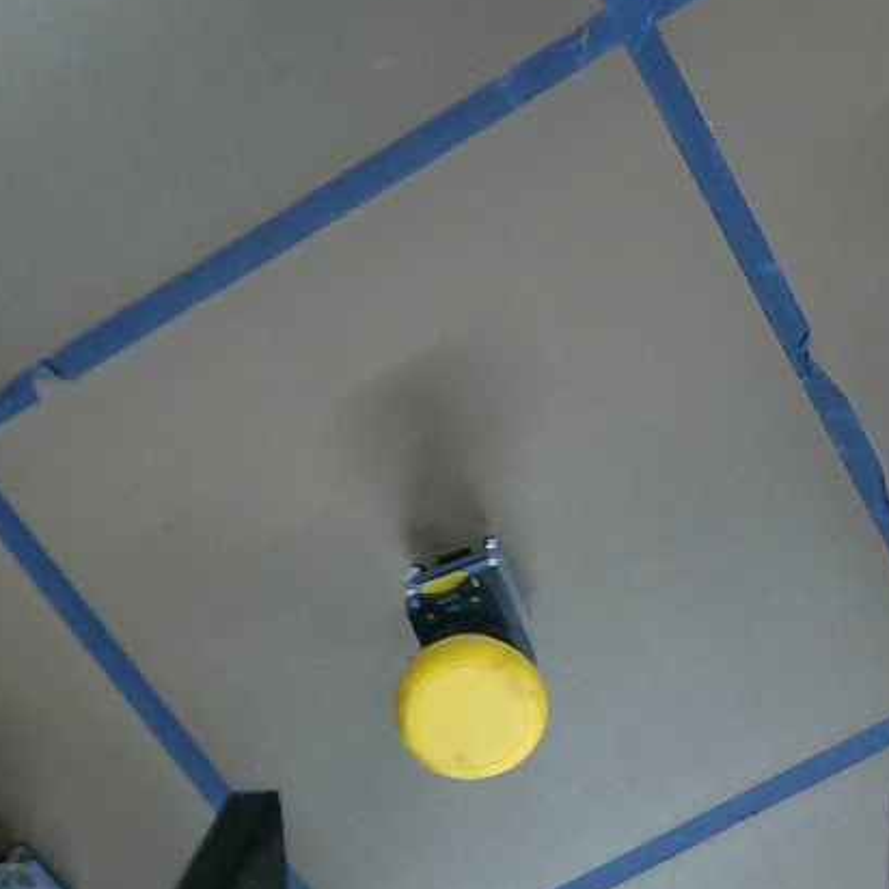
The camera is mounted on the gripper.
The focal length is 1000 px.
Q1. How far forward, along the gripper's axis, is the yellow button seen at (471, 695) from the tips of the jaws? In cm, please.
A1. approx. 9cm

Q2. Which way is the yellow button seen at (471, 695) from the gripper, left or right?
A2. left

